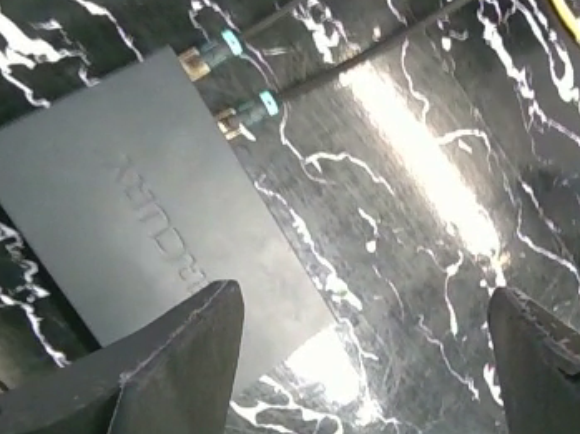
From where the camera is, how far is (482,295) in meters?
0.400

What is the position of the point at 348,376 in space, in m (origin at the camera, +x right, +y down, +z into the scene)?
(0.033, 0.091, 0.366)

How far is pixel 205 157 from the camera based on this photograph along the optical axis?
0.316 metres

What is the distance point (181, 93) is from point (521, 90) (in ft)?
0.751

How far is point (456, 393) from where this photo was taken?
39.1cm

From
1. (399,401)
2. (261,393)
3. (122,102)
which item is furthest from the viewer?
(399,401)

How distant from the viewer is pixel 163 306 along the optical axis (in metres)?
0.309

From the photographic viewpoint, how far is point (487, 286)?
0.401 m

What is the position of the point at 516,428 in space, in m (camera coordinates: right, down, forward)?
(0.045, 0.042, 0.124)

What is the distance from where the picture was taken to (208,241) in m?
0.316

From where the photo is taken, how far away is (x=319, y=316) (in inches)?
13.14

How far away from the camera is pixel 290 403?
35.4 centimetres

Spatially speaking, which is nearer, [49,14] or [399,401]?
[49,14]

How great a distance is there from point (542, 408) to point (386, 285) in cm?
27.2

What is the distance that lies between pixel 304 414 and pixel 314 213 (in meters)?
0.111

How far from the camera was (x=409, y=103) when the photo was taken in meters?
0.386

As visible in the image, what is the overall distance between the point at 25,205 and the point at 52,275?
0.104 ft

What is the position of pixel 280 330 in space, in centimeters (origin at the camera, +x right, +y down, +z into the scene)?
(-0.4, 5.6, 32.6)

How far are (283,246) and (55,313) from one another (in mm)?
110

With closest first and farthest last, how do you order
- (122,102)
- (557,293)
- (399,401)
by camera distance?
1. (122,102)
2. (399,401)
3. (557,293)

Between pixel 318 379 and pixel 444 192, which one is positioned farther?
pixel 444 192

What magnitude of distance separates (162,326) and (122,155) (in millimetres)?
199
